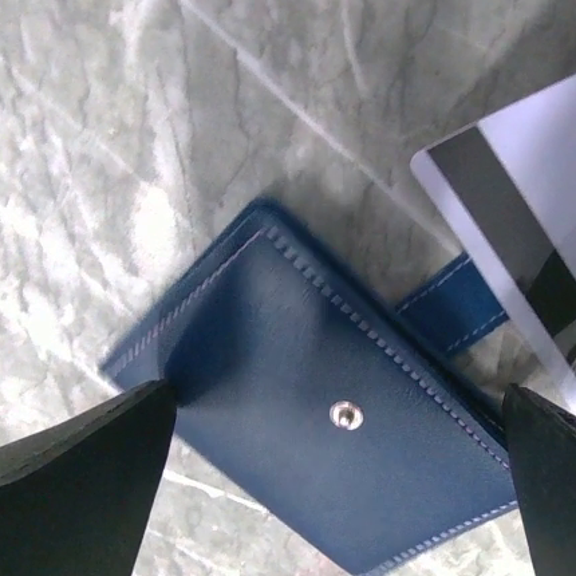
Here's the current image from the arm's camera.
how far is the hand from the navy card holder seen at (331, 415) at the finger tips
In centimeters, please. 0.7
